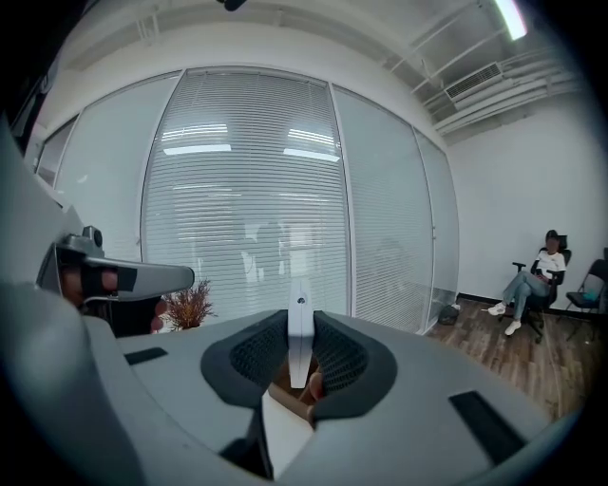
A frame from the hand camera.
Say whether pixel <322, 244> is located less than 100 centimetres from the camera that shot this.
Answer:
Yes.
Give me the depth of pixel <324, 254>. Answer in centimetres. Digits only.
Answer:
75.8
distance camera pixel <257, 134>
Answer in centimetres. Digits only.
Answer:
63.9
Depth reading at pixel <414, 218>? Answer in centimetres. Digits only.
Answer:
101.6
Quick one: depth of pixel <284, 295>? Answer in centimetres. Digits only.
Answer:
68.2
Find the distance between pixel <408, 123> and the camera. Answer in centimetres. Digits only.
Answer:
108.9
Find the distance between pixel <427, 248> and the camera. Answer in centimetres. Digits only.
Answer:
109.3
How far is pixel <408, 123> located from pixel <414, 218>? Answer in centimetres. Digits only.
Answer:
113.0
